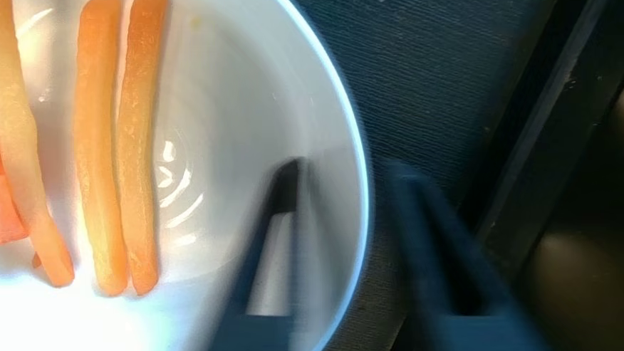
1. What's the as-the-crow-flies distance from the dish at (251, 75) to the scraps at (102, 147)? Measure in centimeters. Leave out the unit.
4.5
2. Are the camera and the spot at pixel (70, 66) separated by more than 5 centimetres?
yes
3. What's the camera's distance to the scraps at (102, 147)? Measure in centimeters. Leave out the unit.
12.4
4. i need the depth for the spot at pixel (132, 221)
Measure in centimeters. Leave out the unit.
13.3
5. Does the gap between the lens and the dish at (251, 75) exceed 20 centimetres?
no
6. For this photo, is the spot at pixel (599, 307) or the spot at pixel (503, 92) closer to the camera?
spot at pixel (503, 92)
